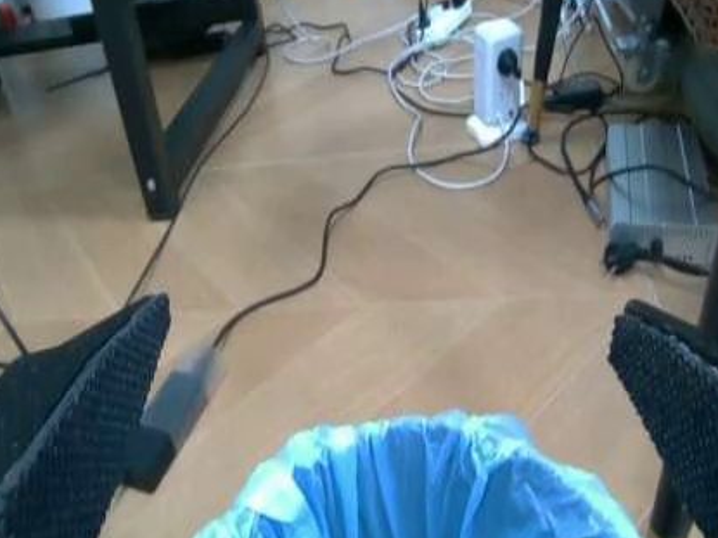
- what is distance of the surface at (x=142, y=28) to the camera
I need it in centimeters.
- 159.3 centimeters
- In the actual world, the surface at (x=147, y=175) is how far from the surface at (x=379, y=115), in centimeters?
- 50.2 centimeters
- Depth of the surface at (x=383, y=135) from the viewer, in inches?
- 46.0 inches
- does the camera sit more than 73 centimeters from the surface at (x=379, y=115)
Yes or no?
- Yes
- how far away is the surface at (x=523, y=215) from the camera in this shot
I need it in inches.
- 36.0 inches
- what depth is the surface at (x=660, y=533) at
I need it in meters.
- 0.422 meters
